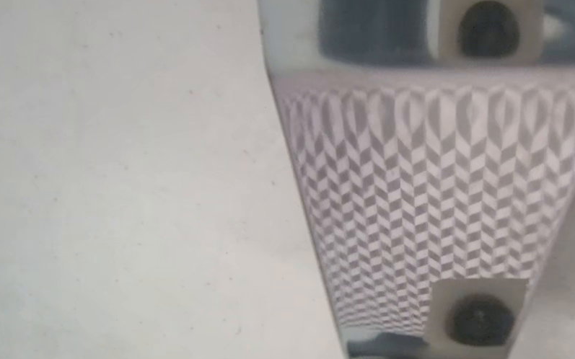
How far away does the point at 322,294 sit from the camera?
132 mm

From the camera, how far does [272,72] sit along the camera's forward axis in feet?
0.207

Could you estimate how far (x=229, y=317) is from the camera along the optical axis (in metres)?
0.146

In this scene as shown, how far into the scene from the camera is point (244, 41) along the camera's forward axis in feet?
0.360

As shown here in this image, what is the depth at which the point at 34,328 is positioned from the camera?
176 millimetres

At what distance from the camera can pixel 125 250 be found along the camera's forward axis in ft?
0.484

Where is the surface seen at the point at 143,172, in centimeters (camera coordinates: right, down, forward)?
(-3.5, -0.1, 13.4)

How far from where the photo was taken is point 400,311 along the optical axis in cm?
6.8

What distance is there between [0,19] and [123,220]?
0.051 meters

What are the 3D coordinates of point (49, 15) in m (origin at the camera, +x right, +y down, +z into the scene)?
(-0.051, -0.033, 0.124)

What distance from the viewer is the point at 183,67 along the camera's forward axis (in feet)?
0.385

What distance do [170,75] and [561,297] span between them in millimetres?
106

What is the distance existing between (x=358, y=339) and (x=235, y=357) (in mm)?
91

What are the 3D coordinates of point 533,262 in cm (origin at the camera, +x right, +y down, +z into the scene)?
(3.3, 1.0, 6.0)

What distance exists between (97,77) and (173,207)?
1.32 inches

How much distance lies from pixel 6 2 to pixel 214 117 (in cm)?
5.1

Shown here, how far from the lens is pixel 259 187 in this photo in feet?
0.406
